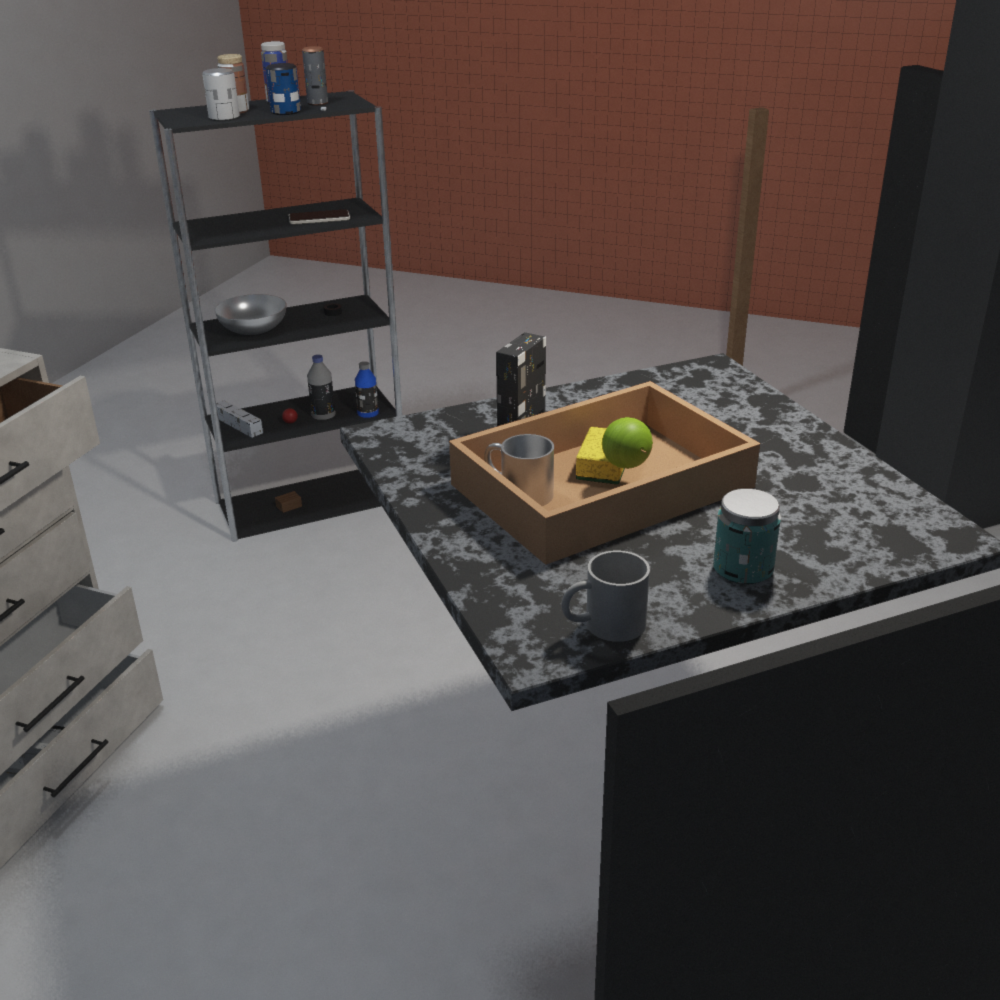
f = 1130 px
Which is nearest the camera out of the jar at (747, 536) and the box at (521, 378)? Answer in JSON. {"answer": "jar"}
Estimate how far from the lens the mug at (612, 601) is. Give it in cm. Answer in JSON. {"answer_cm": 136}
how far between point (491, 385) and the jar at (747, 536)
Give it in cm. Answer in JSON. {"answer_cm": 274}
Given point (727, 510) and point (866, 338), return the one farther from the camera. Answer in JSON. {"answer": "point (866, 338)"}
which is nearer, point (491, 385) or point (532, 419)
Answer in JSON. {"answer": "point (532, 419)"}
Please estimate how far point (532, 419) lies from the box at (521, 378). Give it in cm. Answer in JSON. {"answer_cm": 7}
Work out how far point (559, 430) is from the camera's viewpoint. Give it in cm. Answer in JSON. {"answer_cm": 178}
